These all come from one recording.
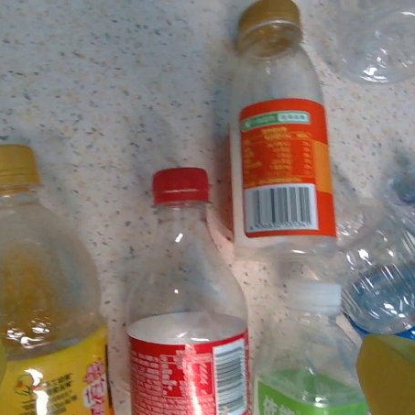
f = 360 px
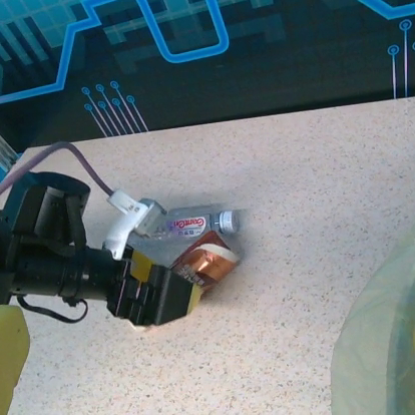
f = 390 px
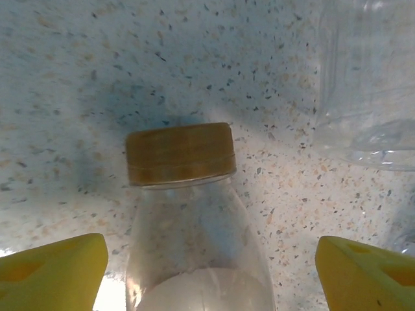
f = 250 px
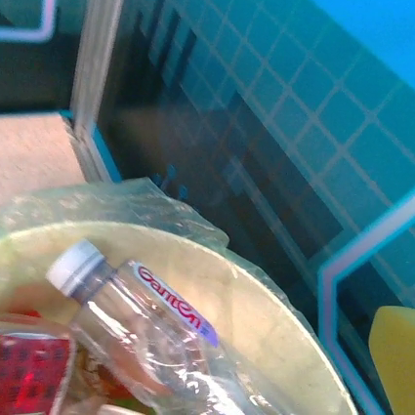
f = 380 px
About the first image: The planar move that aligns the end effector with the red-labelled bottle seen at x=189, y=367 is 4 mm right and 55 mm down.
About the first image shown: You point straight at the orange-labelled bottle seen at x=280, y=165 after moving 52 mm right and 13 mm up.
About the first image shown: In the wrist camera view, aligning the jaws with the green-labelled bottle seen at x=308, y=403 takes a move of 69 mm right and 101 mm down.
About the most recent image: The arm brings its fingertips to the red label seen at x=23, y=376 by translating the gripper 75 mm left, 92 mm down and 55 mm forward.
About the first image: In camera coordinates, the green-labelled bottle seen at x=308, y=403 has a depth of 189 mm.
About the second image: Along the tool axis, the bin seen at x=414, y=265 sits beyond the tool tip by 62 mm.
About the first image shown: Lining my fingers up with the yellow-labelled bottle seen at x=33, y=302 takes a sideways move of 53 mm left.
